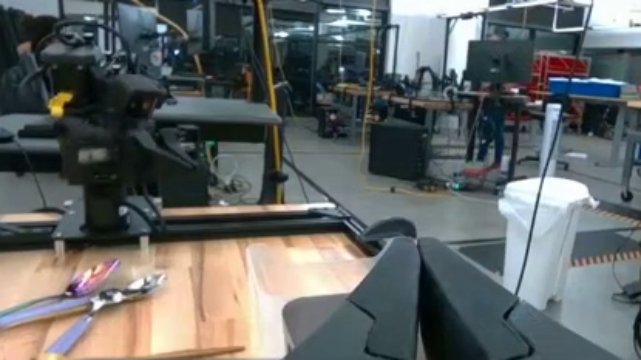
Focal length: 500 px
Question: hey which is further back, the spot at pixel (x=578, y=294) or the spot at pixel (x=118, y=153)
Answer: spot at pixel (x=578, y=294)

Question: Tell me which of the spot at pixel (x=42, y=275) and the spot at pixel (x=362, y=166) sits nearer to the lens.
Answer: spot at pixel (x=42, y=275)

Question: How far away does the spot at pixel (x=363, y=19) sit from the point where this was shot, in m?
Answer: 5.35

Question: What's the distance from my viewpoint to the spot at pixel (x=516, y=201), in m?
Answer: 2.26

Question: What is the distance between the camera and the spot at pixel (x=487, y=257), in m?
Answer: 3.14

